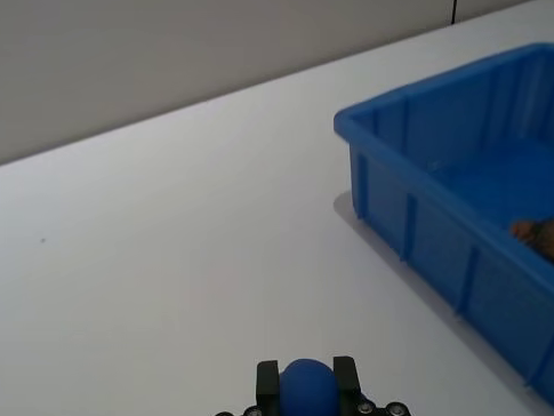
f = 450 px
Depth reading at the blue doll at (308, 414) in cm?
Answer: 14.8 centimeters.
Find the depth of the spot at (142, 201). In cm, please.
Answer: 33.1 centimeters.
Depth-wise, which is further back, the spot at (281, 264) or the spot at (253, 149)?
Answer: The spot at (253, 149).
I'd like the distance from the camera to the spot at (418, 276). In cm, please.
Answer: 25.3 centimeters.
